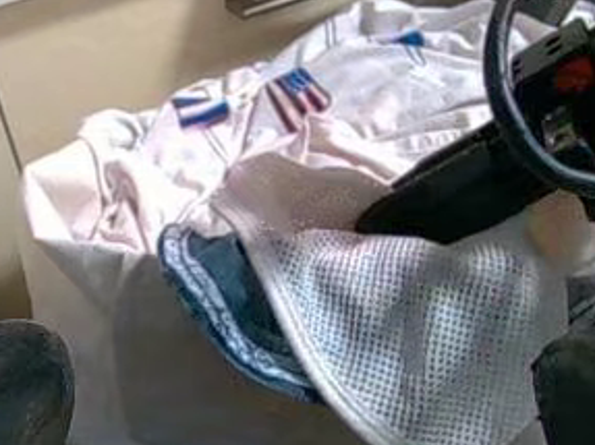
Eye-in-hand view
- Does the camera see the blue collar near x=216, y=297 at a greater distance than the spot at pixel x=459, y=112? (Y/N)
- N
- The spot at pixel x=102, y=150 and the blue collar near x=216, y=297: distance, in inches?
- ~9.8 inches
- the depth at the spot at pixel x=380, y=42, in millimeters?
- ~583 millimeters
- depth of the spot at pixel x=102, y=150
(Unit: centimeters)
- ~50.8 centimeters
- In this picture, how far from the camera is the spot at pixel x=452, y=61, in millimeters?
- ~553 millimeters
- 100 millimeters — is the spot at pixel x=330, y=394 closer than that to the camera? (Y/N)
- N
